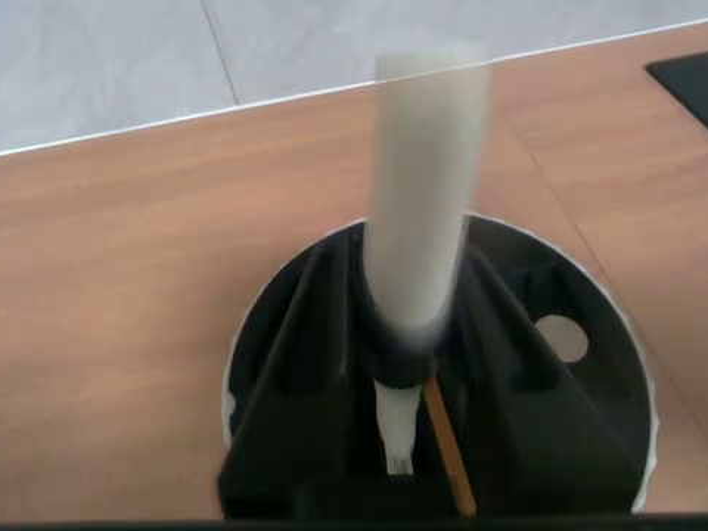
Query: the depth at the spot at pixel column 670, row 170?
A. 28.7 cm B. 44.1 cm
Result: B
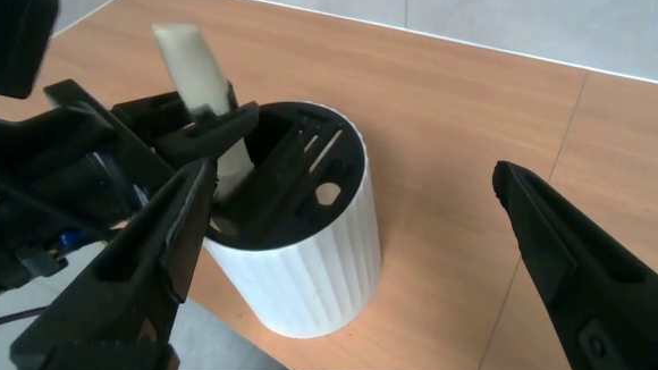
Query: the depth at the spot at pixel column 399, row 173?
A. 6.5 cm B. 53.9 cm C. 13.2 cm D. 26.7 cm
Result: B
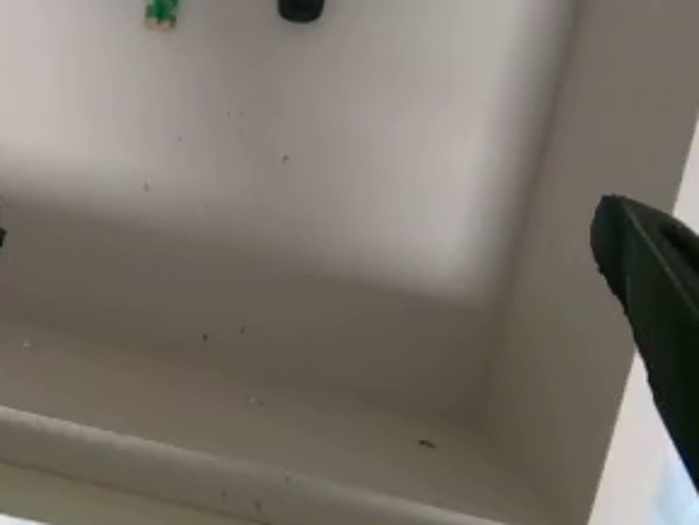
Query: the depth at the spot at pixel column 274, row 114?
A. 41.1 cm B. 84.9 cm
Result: A
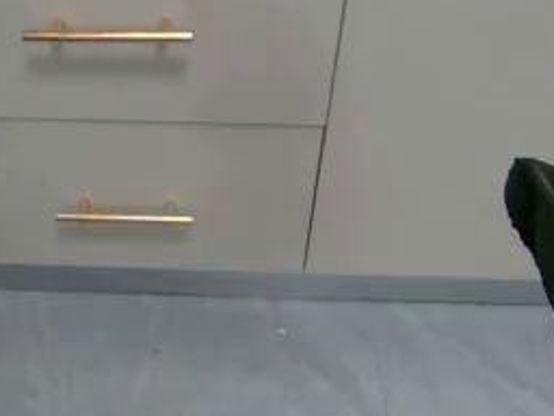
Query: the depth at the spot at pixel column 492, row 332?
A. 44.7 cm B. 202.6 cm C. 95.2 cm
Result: C
